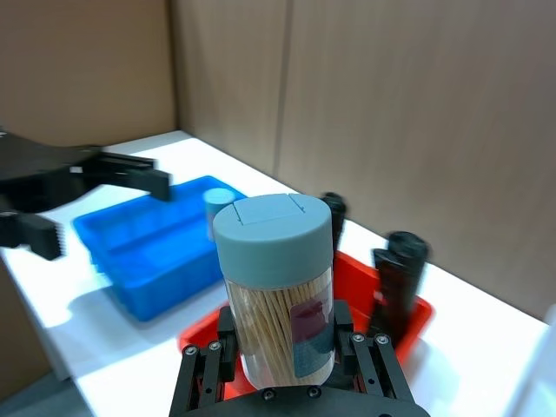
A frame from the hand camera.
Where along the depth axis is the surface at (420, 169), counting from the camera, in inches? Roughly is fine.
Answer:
21 in.
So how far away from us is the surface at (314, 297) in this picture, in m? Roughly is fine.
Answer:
0.13 m.
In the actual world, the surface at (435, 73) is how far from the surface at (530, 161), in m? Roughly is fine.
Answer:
0.17 m.
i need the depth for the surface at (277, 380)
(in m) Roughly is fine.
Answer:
0.14 m.
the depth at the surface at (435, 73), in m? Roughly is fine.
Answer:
0.47 m.
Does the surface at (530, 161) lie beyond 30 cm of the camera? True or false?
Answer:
True.
